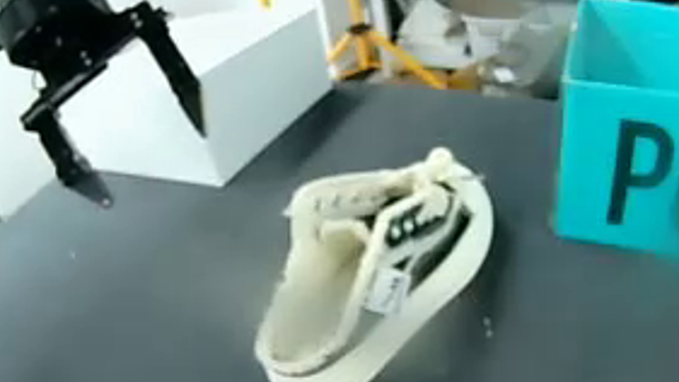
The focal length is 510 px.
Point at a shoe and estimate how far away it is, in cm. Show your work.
Pixel: (387, 250)
Opposite edges: (293, 201), (420, 327)
Size in the image = sqrt((420 - 293)^2 + (327 - 201)^2) = 179 px
Actual size ≈ 13.6 cm
Distance from the camera = focal length * actual size / size in the image = 510 * 13.6 / 179 = 38.7 cm
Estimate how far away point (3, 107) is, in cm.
120.5
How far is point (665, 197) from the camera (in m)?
0.379
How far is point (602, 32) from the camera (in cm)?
56.2
